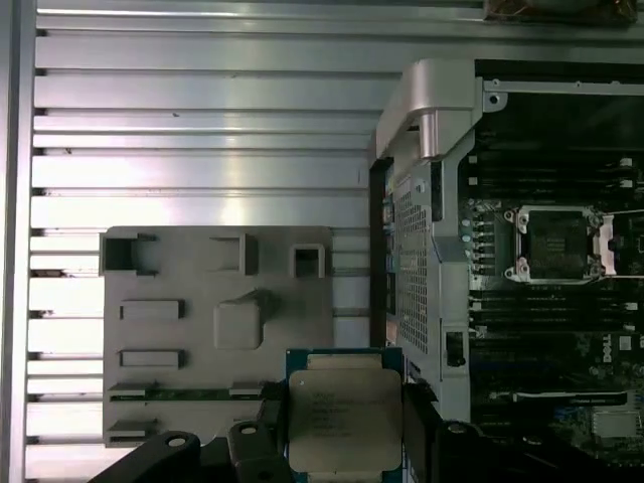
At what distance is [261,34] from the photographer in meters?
0.40

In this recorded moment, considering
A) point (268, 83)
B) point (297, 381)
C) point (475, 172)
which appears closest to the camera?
point (297, 381)

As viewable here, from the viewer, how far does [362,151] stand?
0.40m

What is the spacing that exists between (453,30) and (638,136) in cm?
20.0

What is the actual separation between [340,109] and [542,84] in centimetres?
20.4

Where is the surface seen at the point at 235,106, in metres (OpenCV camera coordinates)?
(-0.086, -0.140, 0.395)

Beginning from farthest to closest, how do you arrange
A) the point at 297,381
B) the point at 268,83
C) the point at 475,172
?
the point at 268,83
the point at 475,172
the point at 297,381

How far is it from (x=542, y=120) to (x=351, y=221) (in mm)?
183

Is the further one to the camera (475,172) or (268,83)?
(268,83)

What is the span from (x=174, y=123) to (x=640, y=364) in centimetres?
51.4

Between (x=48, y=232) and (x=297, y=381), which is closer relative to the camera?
(x=297, y=381)

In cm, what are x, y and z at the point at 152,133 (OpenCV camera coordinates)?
(-16.8, -11.2, 39.1)

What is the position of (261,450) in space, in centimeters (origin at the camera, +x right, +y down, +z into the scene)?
(-1.5, 5.0, 9.7)

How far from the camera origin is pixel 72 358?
0.38 meters

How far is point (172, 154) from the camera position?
391 mm

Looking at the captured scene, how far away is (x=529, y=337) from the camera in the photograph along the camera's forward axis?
0.38 m

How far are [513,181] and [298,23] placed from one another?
0.874ft

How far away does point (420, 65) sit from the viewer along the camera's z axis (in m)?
0.23

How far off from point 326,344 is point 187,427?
153 mm

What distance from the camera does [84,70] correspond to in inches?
15.45

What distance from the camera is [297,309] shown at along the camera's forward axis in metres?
0.38

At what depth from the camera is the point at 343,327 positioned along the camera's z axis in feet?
1.28
